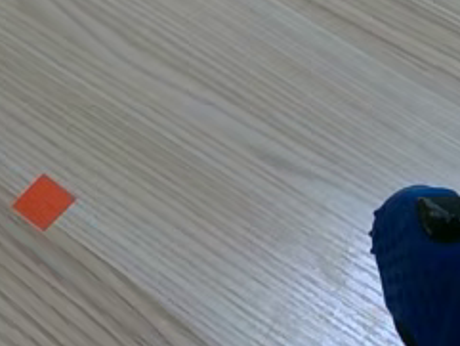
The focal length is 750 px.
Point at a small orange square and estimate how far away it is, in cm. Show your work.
Location: (44, 201)
Edges: (27, 220), (58, 184)
Span in pixels = √((58 - 27)² + (220 - 184)²) = 48 px
True span ≈ 2.1 cm
Depth = focal length × true span / span in pixels = 750 × 2.1 / 48 = 32.8 cm
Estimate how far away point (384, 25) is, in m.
0.36
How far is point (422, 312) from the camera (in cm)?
10.0
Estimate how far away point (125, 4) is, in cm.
37.2
